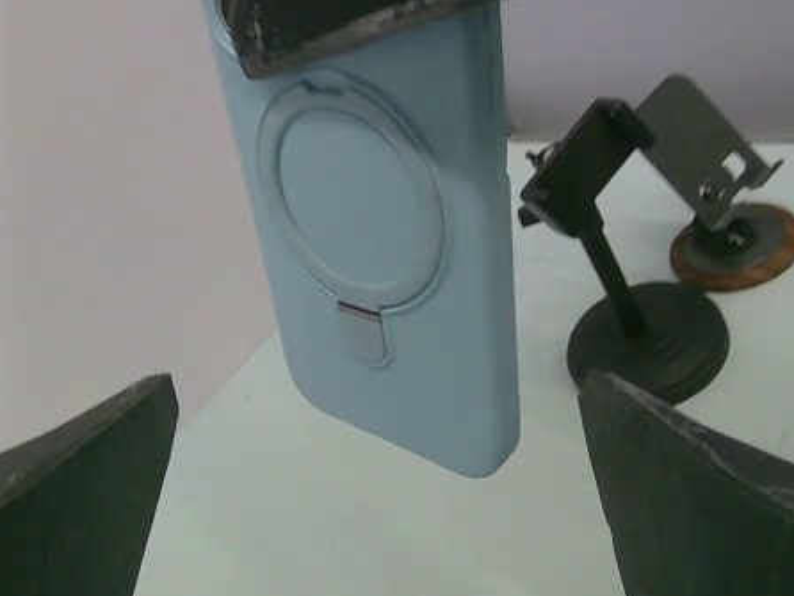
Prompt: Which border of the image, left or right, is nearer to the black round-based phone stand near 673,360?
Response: Right

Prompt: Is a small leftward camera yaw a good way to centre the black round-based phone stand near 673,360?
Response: No

